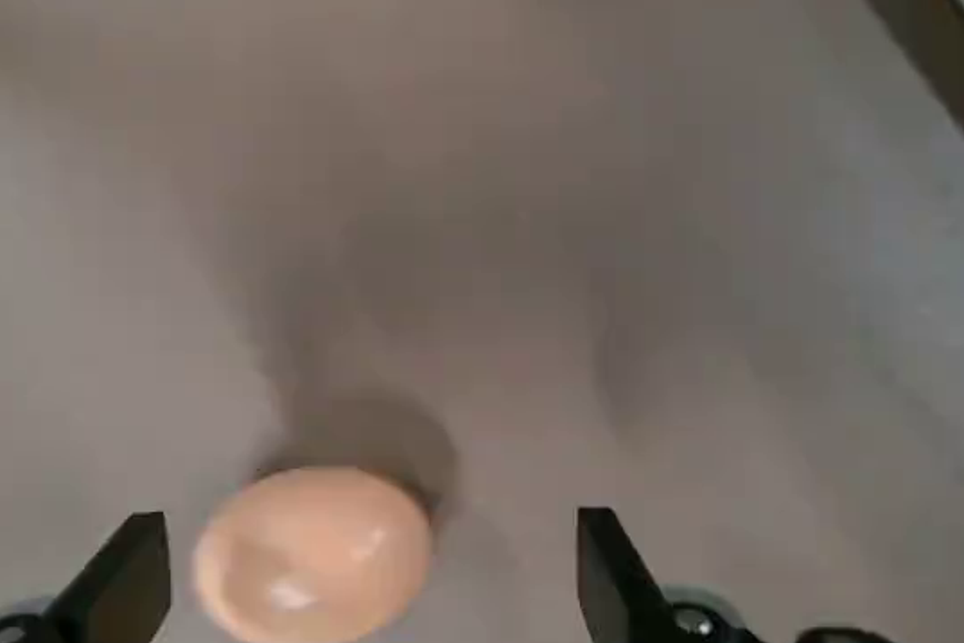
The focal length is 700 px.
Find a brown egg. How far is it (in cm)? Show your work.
Pixel: (313, 559)
Edge pixels: (194, 559), (429, 559)
Apparent size = 429 − 194 = 235 px
Physical size ≈ 5.9 cm
Distance = focal length × physical size / apparent size = 700 × 5.9 / 235 = 17.6 cm
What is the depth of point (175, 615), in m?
0.193
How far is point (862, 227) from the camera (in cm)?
18.9
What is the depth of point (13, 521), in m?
0.199
